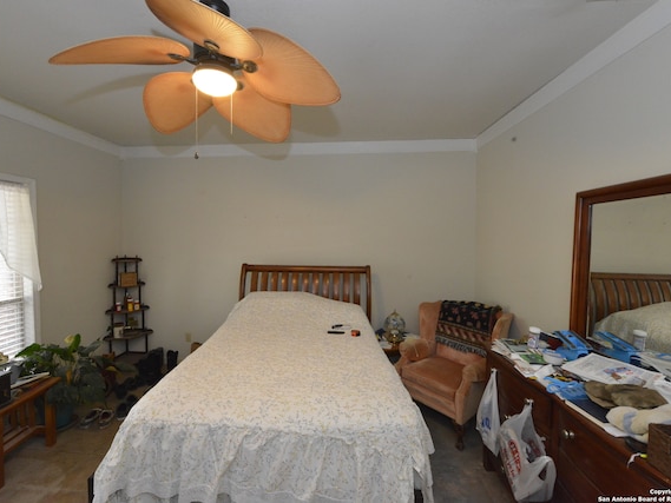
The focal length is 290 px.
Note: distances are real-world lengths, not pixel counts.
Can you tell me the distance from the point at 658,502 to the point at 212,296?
11.3ft

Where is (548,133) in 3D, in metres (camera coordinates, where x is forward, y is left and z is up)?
(2.13, -1.52, 0.85)

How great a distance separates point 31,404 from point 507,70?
164 inches

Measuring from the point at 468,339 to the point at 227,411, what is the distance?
7.09ft

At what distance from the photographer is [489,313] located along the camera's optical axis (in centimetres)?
256

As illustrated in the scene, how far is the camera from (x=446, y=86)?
2082 millimetres

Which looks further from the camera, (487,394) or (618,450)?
(487,394)

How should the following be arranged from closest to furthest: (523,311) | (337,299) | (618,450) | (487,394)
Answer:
(618,450) → (487,394) → (523,311) → (337,299)

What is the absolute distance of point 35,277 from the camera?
2312 millimetres

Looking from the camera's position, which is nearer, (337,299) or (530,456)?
(530,456)

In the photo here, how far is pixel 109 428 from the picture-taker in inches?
90.7

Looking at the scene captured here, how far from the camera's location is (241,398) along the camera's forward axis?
1.41 meters

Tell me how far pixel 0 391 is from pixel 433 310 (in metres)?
3.43

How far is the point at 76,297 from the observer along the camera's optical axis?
279 cm

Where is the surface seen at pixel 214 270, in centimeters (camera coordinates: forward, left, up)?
(332, 145, -22)

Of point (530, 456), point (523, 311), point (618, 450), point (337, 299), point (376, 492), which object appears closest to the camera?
point (618, 450)

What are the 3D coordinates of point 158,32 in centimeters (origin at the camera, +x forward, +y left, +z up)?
(149, 95, 118)

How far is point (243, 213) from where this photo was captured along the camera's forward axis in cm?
328

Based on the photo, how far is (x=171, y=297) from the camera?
3.33m

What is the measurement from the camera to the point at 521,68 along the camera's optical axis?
1.90 m

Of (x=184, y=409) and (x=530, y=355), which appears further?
(x=530, y=355)

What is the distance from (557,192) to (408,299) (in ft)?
5.57

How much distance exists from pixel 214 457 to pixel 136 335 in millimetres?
2551
